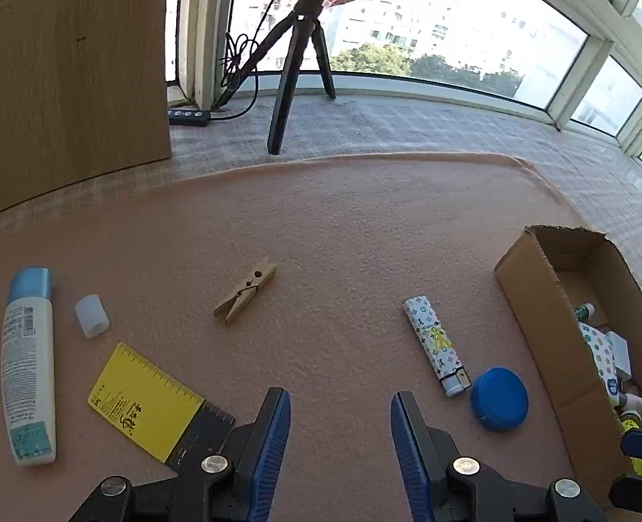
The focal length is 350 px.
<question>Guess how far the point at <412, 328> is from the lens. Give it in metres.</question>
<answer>Its depth is about 0.257 m.</answer>
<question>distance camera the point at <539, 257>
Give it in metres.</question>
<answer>0.250 m.</answer>
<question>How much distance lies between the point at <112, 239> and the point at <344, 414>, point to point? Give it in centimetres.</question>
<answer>That's roughly 23.6 cm.</answer>
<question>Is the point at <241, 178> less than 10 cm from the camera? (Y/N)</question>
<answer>N.</answer>
